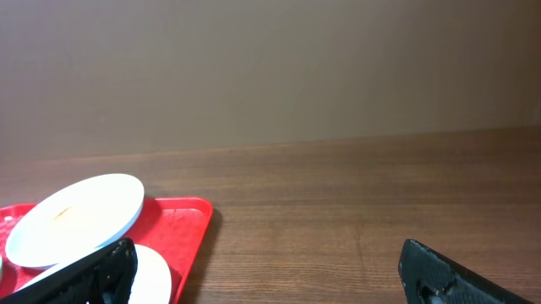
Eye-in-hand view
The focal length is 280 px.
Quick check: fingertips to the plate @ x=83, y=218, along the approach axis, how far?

0.270 m

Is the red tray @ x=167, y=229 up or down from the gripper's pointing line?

Down

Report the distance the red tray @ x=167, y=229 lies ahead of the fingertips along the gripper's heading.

0.236 m

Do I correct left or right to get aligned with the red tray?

Left

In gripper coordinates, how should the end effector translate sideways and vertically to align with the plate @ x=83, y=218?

Left: 0.292 m, down: 0.202 m

